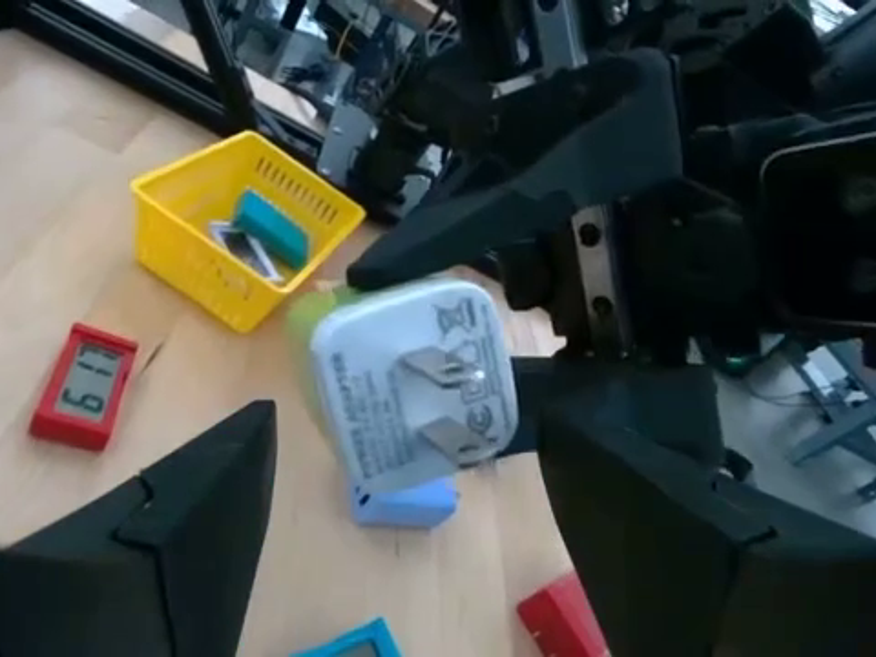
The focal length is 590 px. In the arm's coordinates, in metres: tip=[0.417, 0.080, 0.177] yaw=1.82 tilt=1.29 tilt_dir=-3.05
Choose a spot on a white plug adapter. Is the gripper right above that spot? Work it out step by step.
White plug adapter: at (407, 349)
Where the gripper would land: (415, 425)
Error right in the picture ≈ -0.010 m
Error up in the picture ≈ 0.002 m
Picture right, in the arm's axes = (cos(yaw), sin(yaw)) = (cos(1.82), sin(1.82)) = (-0.247, 0.969)
Picture up, in the arm's axes = (-sin(yaw), cos(yaw)) = (-0.969, -0.247)
Move = error right · picture right + error up · picture up = -0.010 · (-0.247, 0.969) + 0.002 · (-0.969, -0.247) = (0.001, -0.010) m
New position = tip + move = (0.417, 0.080) + (0.001, -0.010) = (0.418, 0.070) m
Distance to move = √(0.001² + (-0.010)²) = 0.010 m
Lined up (within 0.02 m)? 0.010 < 0.02, so yes
